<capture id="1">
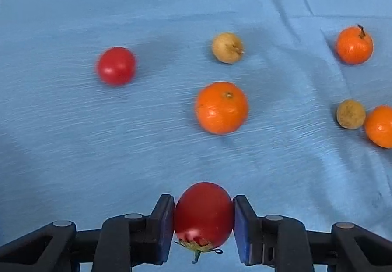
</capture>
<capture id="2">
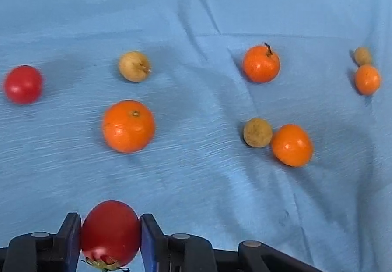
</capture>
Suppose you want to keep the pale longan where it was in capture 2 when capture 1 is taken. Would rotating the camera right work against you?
no
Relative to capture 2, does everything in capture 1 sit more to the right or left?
right
